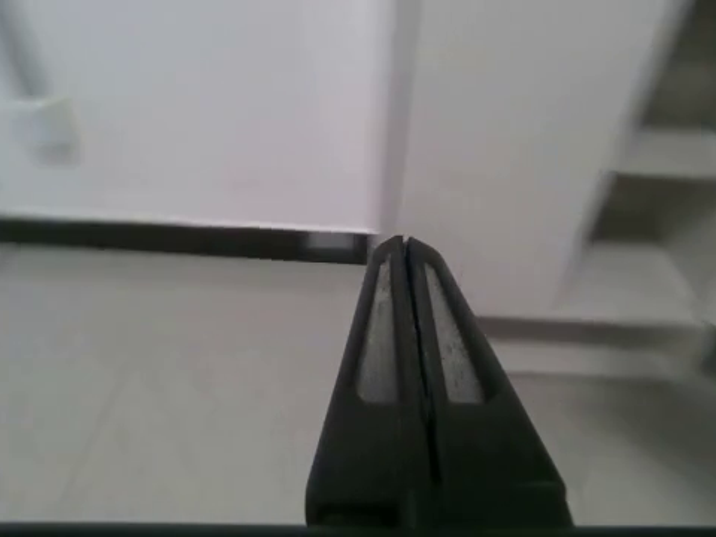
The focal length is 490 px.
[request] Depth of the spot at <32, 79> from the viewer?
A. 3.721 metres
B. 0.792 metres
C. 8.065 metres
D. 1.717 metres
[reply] B. 0.792 metres
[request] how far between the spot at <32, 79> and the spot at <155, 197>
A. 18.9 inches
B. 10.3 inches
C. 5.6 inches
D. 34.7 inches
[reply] B. 10.3 inches
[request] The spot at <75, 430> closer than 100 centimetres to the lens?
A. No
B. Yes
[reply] B. Yes
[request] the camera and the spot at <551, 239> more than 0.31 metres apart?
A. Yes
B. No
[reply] A. Yes
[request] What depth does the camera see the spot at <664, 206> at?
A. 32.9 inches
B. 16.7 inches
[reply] A. 32.9 inches
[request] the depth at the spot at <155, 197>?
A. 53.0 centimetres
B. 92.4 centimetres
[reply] B. 92.4 centimetres
